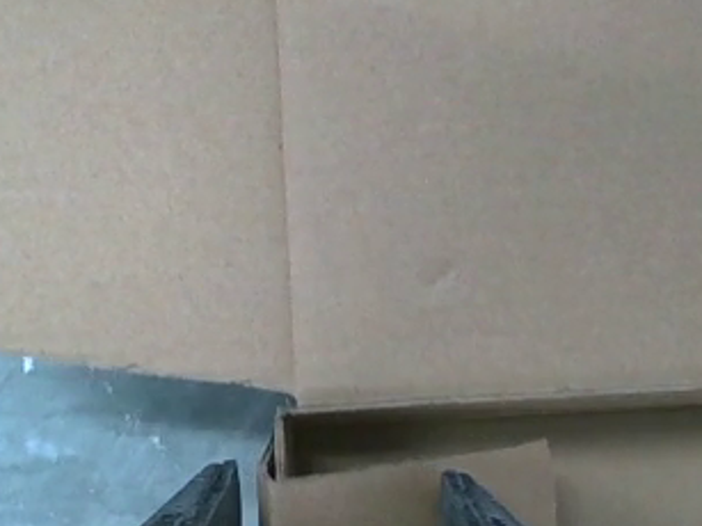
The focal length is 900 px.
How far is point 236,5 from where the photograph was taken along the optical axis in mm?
168

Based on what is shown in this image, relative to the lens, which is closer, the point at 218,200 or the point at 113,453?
the point at 218,200

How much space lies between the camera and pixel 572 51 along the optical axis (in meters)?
0.169

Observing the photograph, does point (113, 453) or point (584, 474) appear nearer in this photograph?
point (584, 474)

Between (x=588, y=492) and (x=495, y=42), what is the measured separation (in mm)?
87

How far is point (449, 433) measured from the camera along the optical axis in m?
0.172

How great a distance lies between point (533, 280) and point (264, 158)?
0.052 metres

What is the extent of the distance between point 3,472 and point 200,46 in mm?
102

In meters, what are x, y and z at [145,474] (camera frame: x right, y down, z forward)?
(-0.046, 0.047, 0.195)

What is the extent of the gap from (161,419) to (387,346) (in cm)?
6.6

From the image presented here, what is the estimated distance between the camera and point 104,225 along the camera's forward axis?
0.517 feet

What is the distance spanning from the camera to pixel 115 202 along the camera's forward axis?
0.158 metres

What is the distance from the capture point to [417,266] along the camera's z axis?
15.8cm

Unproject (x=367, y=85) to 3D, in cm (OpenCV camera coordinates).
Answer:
(0.3, -3.1, 16.6)

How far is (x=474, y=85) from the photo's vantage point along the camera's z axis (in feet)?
0.548

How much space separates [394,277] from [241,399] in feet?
0.187

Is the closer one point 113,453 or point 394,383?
point 394,383

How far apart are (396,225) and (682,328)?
0.054 metres

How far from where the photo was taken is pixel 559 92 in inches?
6.57

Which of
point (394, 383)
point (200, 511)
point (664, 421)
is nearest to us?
point (200, 511)

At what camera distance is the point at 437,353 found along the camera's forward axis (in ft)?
0.510

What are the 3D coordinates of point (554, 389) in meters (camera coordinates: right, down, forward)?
(0.036, 0.023, 0.157)

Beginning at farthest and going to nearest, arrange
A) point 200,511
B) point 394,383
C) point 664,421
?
1. point 664,421
2. point 394,383
3. point 200,511
